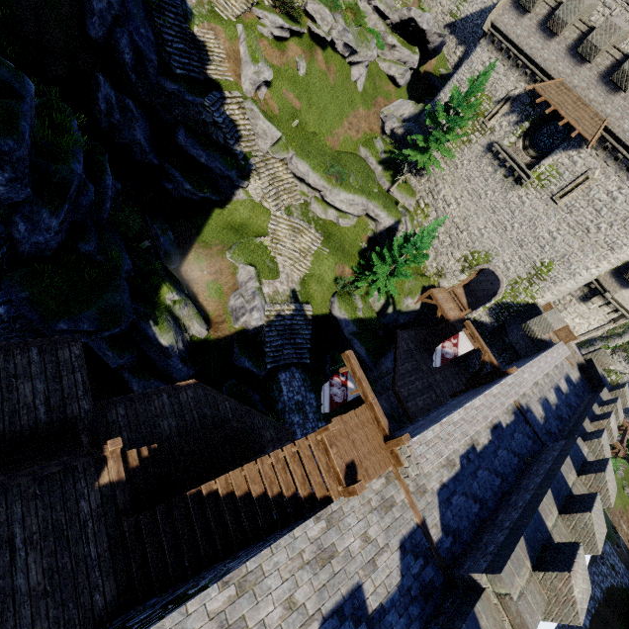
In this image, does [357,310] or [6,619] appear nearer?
[6,619]

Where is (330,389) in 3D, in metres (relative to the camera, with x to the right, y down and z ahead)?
(0.65, 2.97, 12.54)

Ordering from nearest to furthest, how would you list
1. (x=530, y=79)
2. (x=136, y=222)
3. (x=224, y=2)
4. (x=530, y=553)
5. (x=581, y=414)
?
(x=530, y=553) → (x=136, y=222) → (x=581, y=414) → (x=224, y=2) → (x=530, y=79)

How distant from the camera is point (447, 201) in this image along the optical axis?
1094 inches

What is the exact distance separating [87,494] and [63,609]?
220cm

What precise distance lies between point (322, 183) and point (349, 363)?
18087 millimetres

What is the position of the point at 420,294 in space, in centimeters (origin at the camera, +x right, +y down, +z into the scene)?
(954, -181, 2839)

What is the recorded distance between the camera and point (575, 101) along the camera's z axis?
20794 millimetres

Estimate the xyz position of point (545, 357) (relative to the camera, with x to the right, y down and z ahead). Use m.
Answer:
(14.11, 2.63, 19.32)

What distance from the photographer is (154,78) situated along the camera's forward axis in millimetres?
18049

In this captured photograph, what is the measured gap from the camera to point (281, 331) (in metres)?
21.2

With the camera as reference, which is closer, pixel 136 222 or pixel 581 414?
pixel 136 222

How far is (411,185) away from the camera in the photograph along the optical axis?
29.7 meters

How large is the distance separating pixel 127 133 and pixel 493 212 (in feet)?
86.7

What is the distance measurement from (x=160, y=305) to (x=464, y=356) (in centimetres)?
2414

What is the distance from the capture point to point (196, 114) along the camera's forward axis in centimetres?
1944

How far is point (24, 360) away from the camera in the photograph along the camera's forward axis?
9474 mm

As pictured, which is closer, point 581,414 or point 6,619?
point 6,619

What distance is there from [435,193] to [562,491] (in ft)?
79.7

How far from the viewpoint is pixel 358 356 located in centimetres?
2435

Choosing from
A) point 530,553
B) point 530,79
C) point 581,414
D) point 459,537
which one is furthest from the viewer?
point 530,79

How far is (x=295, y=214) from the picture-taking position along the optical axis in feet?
80.1

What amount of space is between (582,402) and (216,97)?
102ft
